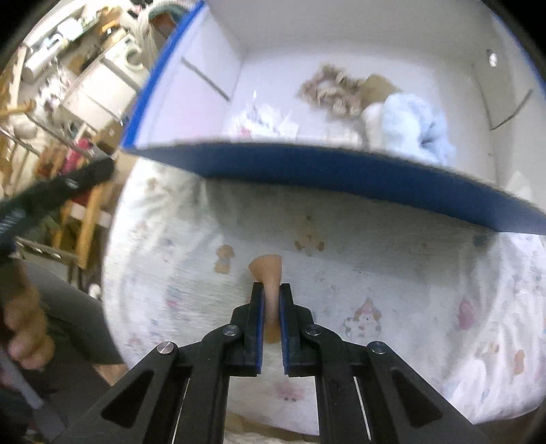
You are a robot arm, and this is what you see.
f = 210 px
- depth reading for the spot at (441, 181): 6.4 cm
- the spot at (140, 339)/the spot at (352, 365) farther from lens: the spot at (140, 339)
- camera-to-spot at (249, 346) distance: 7.3 cm
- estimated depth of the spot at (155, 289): 20.7 cm
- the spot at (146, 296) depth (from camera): 20.8 cm
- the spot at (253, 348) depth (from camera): 7.2 cm
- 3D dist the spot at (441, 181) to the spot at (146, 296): 27.7 cm
